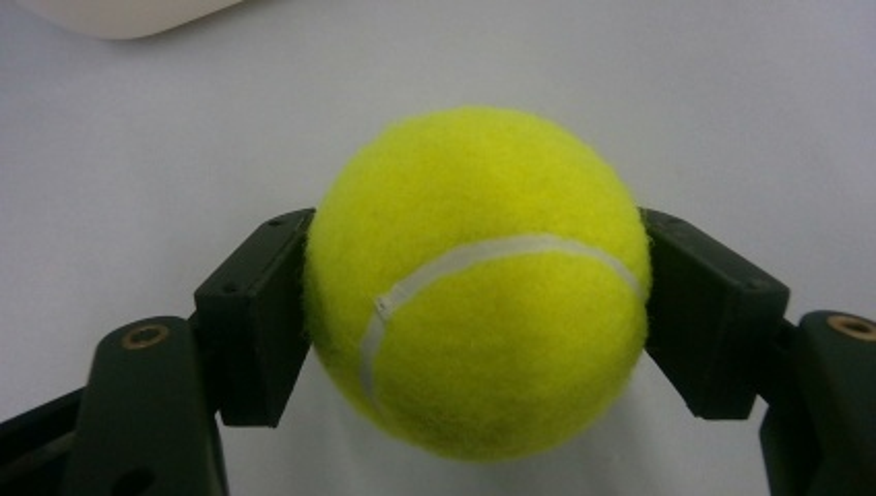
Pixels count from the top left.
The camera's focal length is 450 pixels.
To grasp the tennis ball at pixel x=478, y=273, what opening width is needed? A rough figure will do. 0.06 m
